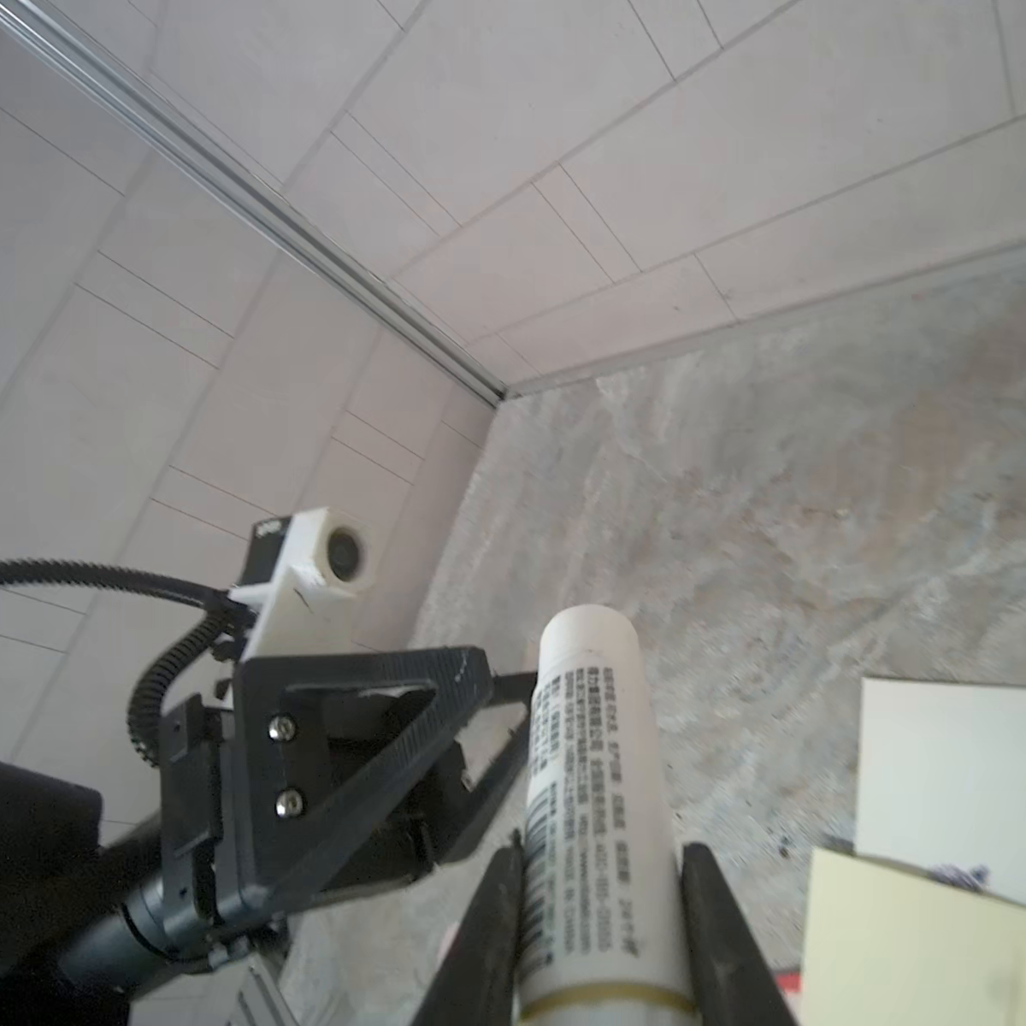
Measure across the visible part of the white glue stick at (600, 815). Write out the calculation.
Real size ≈ 2.3 cm
Opposite edges: (527, 815), (670, 815)
Apparent size = 670 − 527 = 143 px
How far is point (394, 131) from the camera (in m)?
0.509
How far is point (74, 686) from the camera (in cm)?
57.1
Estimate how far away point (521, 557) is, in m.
0.636
